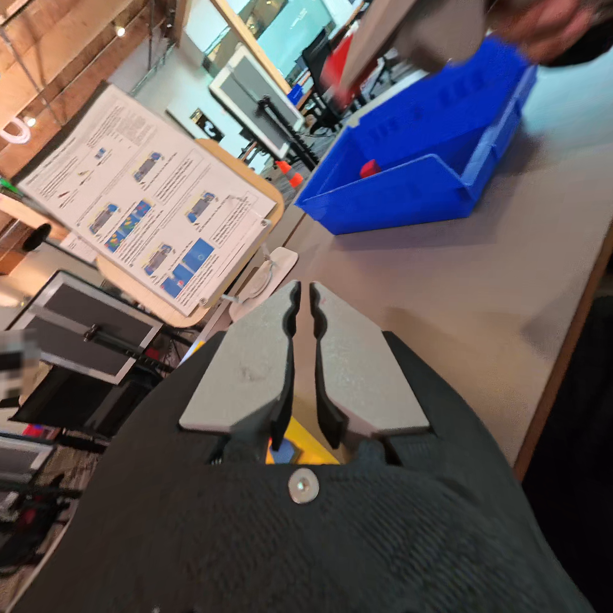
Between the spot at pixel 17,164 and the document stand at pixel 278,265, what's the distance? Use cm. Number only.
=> 657.2
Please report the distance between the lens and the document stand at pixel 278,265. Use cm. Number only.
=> 64.2
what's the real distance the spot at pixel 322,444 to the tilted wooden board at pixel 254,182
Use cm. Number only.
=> 48.3
